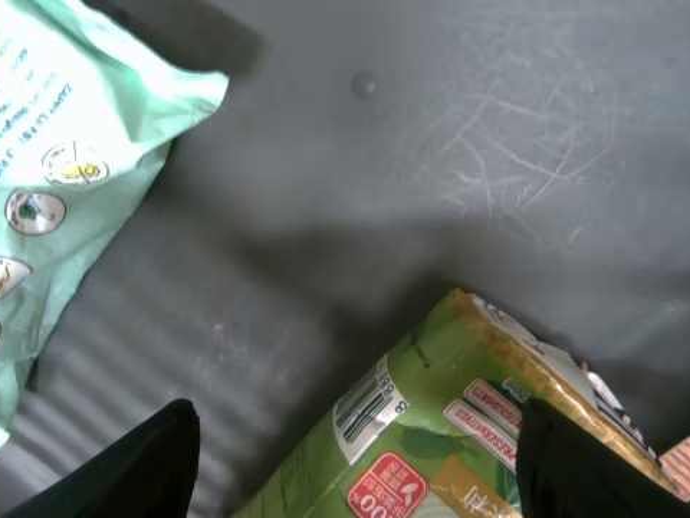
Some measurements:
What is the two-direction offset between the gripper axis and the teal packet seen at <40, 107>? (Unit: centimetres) Move the gripper 6.6 cm to the left and 5.8 cm up.
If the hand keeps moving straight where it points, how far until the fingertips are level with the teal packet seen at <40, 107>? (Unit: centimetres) Roughly 3.3 cm.
